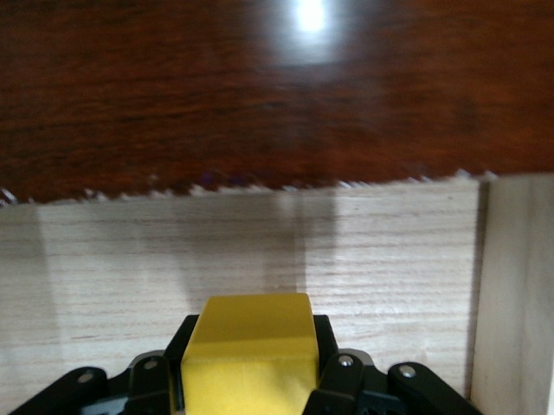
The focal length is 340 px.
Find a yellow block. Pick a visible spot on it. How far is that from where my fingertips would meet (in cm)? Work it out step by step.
Where the fingertips would meet: pixel (257, 330), depth ≈ 16.4 cm
Yellow block: pixel (248, 354), depth ≈ 11.8 cm
Ahead = object depth - fingertip depth = 11.8 - 16.4 = -4.6 cm
Right of the fingertips ≈ 0.0 cm
Down from the fingertips ≈ -0.8 cm
Straight-line distance = sqrt(ahead^2 + right^2 + down^2) = sqrt((-4.6)^2 + 0.0^2 + (-0.8)^2) = 4.7 cm
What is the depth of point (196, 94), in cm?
8.3
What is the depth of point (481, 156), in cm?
8.8
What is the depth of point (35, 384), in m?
0.193
